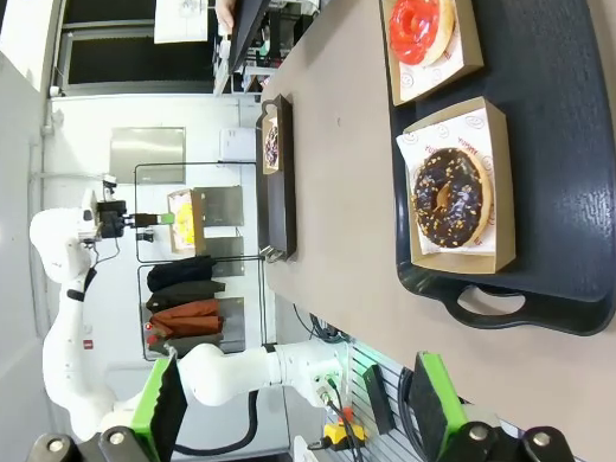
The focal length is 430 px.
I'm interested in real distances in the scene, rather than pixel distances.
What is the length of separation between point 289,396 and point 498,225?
4.329 meters

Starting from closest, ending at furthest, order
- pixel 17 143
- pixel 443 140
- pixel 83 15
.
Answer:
pixel 443 140 < pixel 17 143 < pixel 83 15

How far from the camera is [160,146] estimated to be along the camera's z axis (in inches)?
162.89

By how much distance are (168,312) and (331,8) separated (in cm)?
371.7

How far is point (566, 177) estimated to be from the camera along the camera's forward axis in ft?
0.944

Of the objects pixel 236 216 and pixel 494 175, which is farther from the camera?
pixel 236 216

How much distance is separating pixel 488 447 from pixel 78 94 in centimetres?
469.3

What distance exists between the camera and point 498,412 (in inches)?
14.27

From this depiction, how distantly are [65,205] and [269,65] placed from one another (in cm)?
244.9

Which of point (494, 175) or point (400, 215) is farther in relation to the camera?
point (400, 215)

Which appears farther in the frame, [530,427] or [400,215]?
[400,215]

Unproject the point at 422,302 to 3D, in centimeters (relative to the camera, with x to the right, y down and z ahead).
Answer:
(13.6, 8.4, 49.6)

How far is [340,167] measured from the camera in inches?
28.06

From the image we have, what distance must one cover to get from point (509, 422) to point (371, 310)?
30.2 centimetres

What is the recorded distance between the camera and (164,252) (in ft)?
13.443

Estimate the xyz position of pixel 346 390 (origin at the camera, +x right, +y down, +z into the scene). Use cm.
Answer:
(10.1, 40.4, 104.1)

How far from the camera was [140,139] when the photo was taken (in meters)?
4.069

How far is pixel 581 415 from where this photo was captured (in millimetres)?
268

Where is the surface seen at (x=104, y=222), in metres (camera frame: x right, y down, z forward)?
(-0.461, -0.023, 0.904)

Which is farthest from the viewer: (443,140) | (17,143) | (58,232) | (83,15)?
(83,15)

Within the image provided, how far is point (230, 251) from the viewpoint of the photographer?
4.376 metres

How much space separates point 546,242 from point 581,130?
9.3cm

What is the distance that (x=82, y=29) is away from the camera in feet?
12.435
